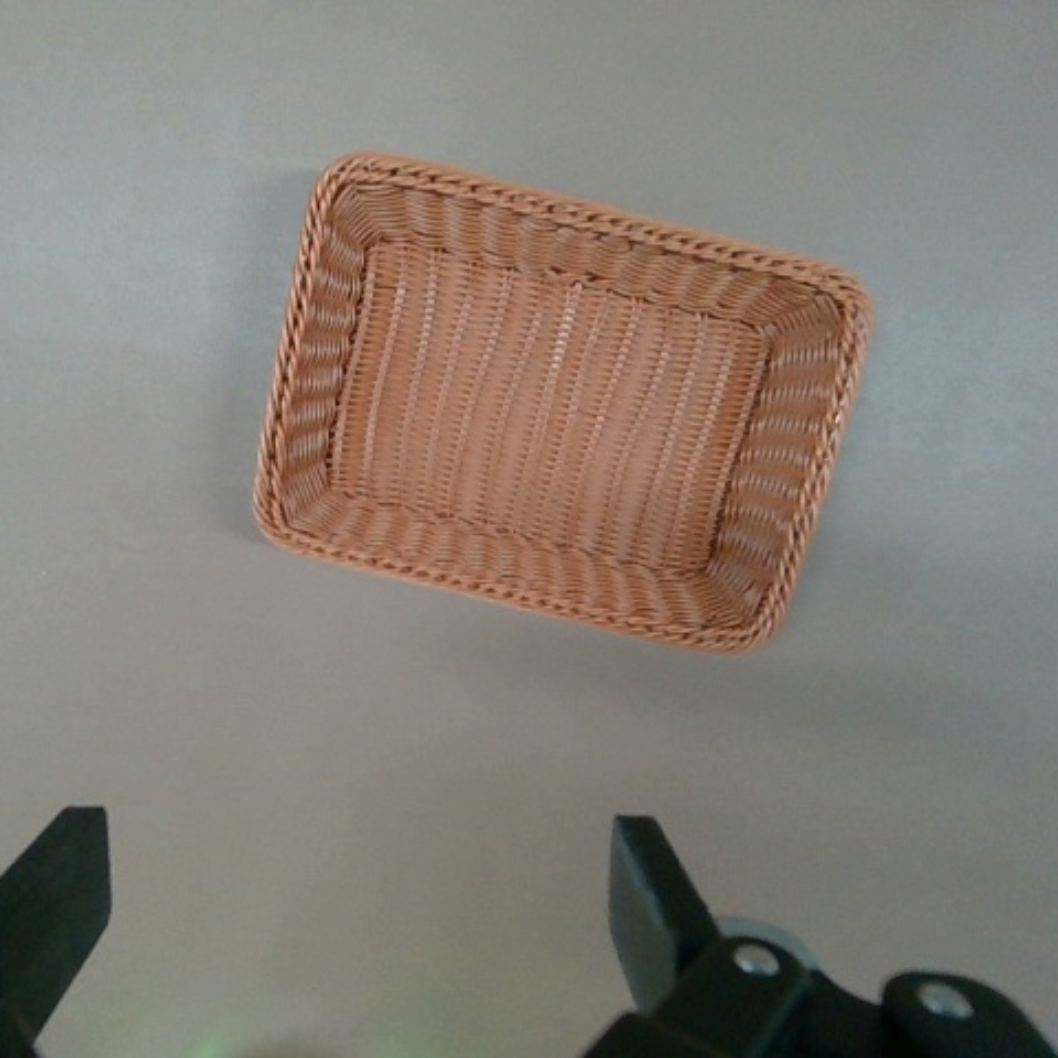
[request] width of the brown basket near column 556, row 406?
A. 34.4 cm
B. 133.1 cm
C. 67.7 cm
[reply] A
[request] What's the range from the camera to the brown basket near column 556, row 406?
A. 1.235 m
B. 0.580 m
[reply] B
